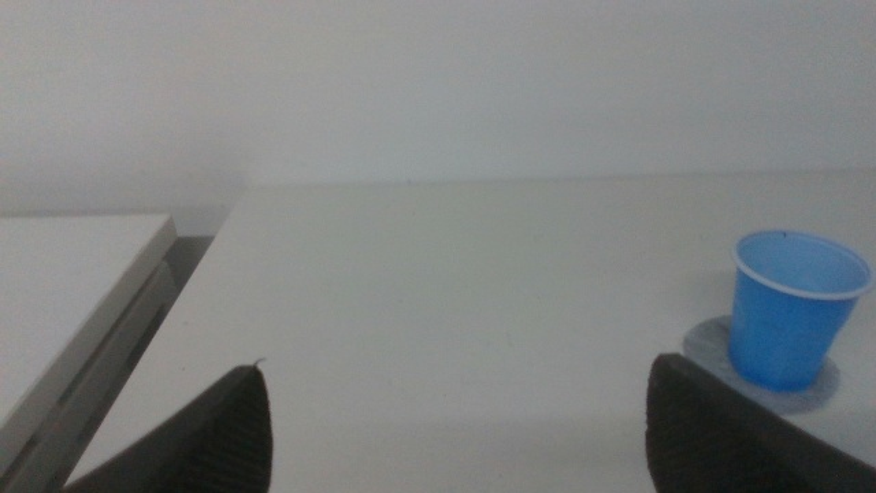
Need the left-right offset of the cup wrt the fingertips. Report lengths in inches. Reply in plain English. With respect to the gripper tips, the lateral displacement of the cup is 7.1 in right.
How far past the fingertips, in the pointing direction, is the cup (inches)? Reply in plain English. In the gripper's forward direction, the gap from the tips to the cup measures 7.2 in.
